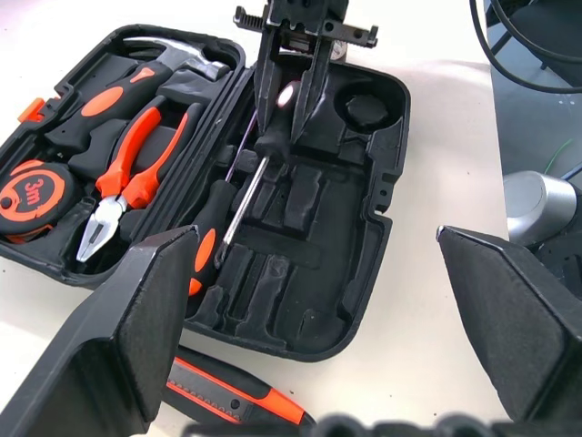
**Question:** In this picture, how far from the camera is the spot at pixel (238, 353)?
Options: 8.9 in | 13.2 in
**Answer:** 8.9 in

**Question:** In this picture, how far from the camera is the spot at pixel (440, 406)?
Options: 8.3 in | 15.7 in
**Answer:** 8.3 in

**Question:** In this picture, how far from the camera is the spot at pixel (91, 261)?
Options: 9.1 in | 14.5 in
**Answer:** 9.1 in

